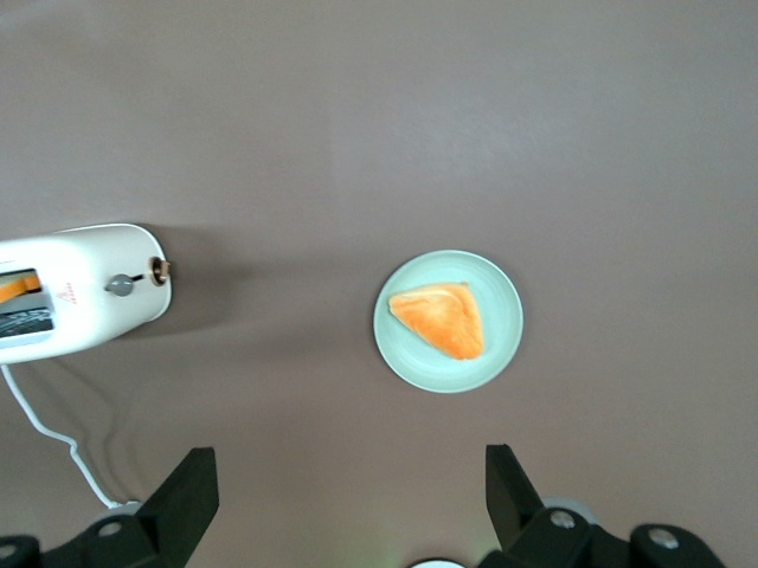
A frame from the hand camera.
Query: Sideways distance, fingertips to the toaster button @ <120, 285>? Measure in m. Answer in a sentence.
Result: Seen from the wrist camera, the toaster button @ <120, 285> is offset from the fingertips by 0.271 m to the left.
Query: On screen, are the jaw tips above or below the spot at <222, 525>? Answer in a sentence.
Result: In the photo, the jaw tips are above the spot at <222, 525>.
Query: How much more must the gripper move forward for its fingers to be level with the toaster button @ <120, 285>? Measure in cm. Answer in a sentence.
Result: Depth-wise, along the approach, the toaster button @ <120, 285> lies in front of the fingers by 32.7 cm.
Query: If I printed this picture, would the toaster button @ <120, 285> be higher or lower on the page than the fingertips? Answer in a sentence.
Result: The toaster button @ <120, 285> is higher in the picture.
